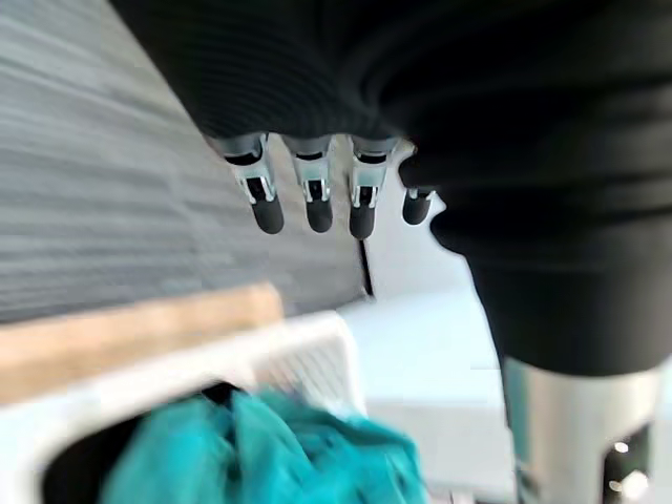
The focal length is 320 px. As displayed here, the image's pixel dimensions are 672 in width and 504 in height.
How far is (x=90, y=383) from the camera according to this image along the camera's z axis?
0.210m

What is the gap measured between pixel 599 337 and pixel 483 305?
27 millimetres

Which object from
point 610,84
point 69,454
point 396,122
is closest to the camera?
point 610,84

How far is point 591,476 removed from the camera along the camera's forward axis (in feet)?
0.308

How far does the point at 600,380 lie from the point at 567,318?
0.069 ft

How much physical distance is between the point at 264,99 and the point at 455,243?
0.058m

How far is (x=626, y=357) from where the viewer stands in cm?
7.8

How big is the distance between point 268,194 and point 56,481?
8.70 inches

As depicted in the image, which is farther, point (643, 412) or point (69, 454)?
point (69, 454)

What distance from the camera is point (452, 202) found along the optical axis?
0.241 ft

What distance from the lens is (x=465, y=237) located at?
0.243ft

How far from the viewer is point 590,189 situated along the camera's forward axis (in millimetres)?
61

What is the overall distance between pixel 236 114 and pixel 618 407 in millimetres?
128

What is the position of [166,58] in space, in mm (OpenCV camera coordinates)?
(-42, -48, 75)

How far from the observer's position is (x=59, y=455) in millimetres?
194

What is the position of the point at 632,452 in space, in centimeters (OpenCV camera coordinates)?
(8.3, 5.5, 9.0)

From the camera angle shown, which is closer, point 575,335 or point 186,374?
point 575,335

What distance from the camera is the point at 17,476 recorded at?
0.542 ft

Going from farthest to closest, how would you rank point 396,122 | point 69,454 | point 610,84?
point 69,454 → point 396,122 → point 610,84

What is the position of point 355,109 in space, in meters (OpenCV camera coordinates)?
(0.002, -0.036, 0.075)

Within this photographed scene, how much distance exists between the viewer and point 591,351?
7.9cm

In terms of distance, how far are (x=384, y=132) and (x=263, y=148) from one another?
52mm

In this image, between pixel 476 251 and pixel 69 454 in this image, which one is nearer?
pixel 476 251
